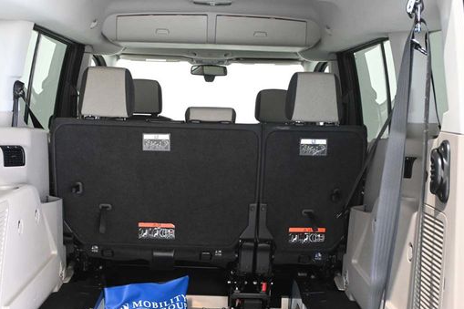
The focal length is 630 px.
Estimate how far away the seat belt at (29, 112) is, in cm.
230.0
